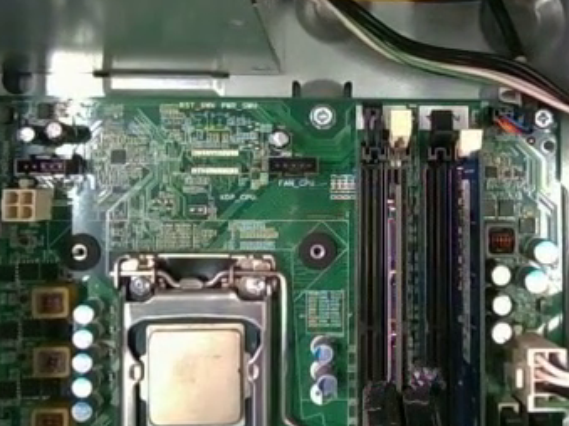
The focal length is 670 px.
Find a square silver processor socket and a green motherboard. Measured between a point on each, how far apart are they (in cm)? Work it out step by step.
Square silver processor socket: pixel (195, 361), depth: about 20.5 cm
Green motherboard: pixel (27, 247), depth: about 21.0 cm
Gap across the image: about 6.5 cm
Depth gap = 21.0 - 20.5 = 0.5 cm
Straight-line distance = sqrt(gap across the image^2 + depth gap^2) = sqrt(6.5^2 + 0.5^2) = 6.5 cm
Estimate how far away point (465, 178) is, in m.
0.20
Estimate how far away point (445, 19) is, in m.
0.23
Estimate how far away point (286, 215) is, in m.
0.21
